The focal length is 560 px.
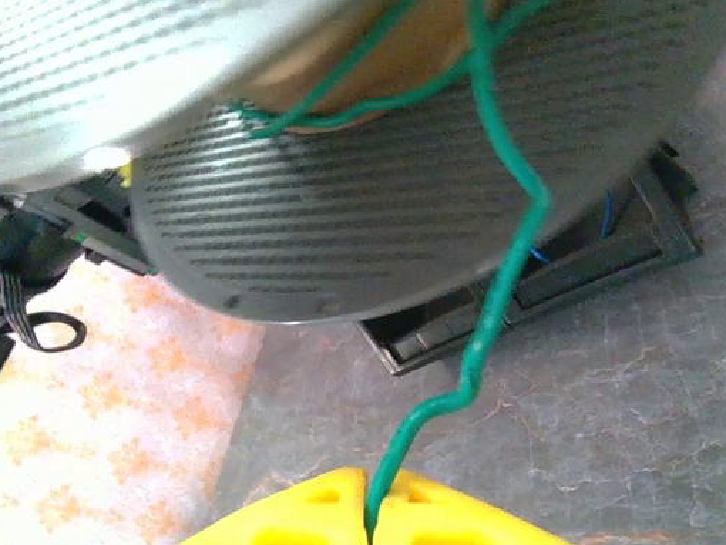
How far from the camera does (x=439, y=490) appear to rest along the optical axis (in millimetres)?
81

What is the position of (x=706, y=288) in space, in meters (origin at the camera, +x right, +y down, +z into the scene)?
(0.184, 0.008, 0.292)

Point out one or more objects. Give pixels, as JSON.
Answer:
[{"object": "thin green wire", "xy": [530, 226]}, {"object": "green cable", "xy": [498, 134]}]

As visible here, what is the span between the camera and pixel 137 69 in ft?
0.252

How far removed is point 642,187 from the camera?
274mm

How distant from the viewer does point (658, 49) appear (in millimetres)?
119

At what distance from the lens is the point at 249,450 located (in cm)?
66.8

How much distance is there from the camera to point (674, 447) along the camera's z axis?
0.275m

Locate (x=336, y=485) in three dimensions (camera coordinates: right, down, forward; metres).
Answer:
(-0.004, 0.032, 0.082)

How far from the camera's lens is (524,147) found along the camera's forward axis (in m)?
0.126

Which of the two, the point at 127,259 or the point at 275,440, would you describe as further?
the point at 275,440

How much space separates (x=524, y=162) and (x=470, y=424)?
1.013 ft

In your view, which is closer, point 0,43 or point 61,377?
point 0,43

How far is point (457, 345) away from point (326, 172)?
0.864 ft

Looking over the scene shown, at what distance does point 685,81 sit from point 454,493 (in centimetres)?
9.5

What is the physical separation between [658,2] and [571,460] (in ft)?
0.871

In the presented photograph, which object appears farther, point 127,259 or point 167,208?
point 127,259

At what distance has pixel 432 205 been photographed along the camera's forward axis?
0.129 m
